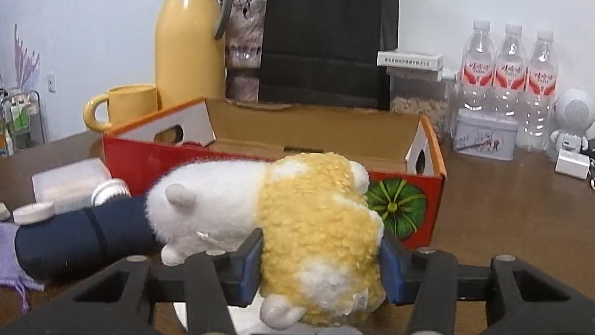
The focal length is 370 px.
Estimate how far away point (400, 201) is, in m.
0.28
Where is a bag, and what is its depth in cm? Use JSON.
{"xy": [333, 10], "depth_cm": 62.9}
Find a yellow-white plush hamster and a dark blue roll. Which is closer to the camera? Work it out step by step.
Yellow-white plush hamster: pixel (322, 233), depth ≈ 12.3 cm
Dark blue roll: pixel (75, 244), depth ≈ 21.2 cm
Depths: 12.3 < 21.2
Answer: yellow-white plush hamster
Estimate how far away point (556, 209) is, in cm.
36.7
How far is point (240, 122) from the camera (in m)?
0.53
